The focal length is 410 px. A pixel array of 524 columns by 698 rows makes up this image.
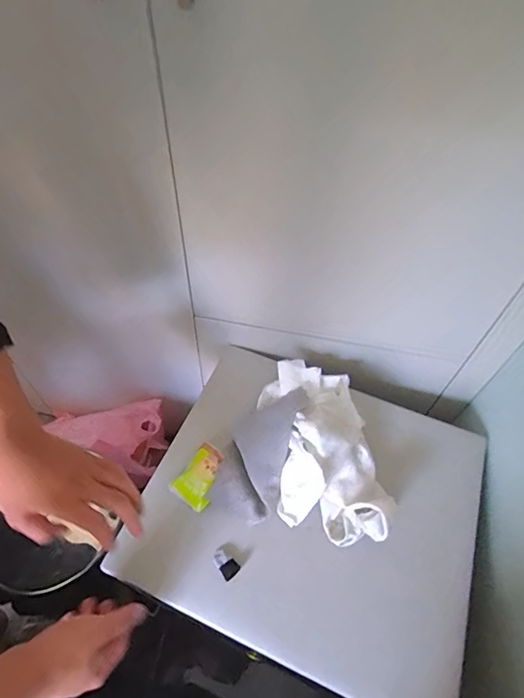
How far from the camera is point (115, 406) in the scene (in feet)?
2.742

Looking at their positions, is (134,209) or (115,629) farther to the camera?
(134,209)

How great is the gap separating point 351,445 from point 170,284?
32.5cm

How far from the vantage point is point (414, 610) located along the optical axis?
0.432 meters

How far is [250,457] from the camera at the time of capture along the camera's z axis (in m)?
0.535

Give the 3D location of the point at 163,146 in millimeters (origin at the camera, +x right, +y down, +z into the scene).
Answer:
(-105, -216, 442)

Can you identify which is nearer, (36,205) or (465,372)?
(36,205)

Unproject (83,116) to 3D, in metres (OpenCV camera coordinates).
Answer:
(-0.202, -0.264, 0.470)

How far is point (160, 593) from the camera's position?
0.474 metres

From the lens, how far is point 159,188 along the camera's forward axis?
48.4 cm

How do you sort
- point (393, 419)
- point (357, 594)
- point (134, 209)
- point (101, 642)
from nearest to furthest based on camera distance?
1. point (101, 642)
2. point (357, 594)
3. point (134, 209)
4. point (393, 419)

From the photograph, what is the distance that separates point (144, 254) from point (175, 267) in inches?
1.69

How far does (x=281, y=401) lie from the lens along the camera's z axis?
0.558 m

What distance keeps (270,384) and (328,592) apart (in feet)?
0.865

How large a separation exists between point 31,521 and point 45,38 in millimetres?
493

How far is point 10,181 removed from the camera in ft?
1.715

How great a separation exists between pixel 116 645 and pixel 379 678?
0.265m

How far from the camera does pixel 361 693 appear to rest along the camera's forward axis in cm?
41.1

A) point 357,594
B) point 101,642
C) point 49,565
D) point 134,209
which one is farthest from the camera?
point 49,565

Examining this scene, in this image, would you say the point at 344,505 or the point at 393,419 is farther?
the point at 393,419

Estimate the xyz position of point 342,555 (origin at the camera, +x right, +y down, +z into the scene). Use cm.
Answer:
(9.4, 24.0, 48.1)

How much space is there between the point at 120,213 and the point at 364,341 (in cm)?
37.3

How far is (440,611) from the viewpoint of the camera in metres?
0.426
